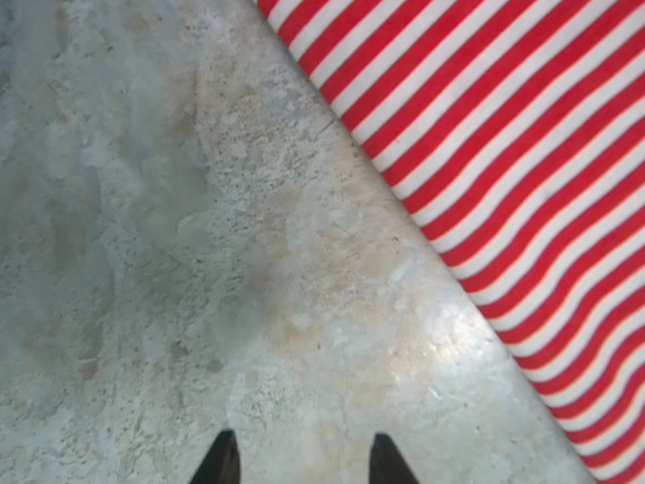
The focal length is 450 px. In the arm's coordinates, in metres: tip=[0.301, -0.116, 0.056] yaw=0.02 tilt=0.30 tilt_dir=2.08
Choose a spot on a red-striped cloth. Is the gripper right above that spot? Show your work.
Red-striped cloth: pixel (604, 0)
Going straight down, the gripper lands at: (320, 328)
Gap right in the picture: about 0.074 m
Gap up in the picture: about 0.092 m
Picture right, in the arm's axes = (cos(yaw), sin(yaw)) = (cos(0.02), sin(0.02)) = (1.000, 0.020)
Picture up, in the arm's axes = (-sin(yaw), cos(yaw)) = (-0.020, 1.000)
Move = gap right * picture right + gap up * picture up = 0.074 * (1.000, 0.020) + 0.092 * (-0.020, 1.000) = (0.072, 0.093) m
Goal = tip + move = (0.301, -0.116) + (0.072, 0.093) = (0.373, -0.023) m
Length of the move = sqrt(0.072^2 + 0.093^2) = 0.118 m
Lined up (within 0.02 m)? 0.118 >= 0.02, so no
